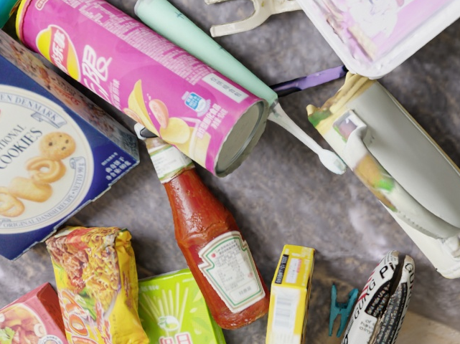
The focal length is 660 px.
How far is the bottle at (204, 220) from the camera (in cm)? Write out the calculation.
Opposite edges: (151, 135), (243, 326)
Physical size ≈ 19.4 cm
Size in the image = sqrt((243 - 151)^2 + (326 - 135)^2) = 212 px
Depth = focal length * physical size / size in the image = 660 * 19.4 / 212 = 60.4 cm
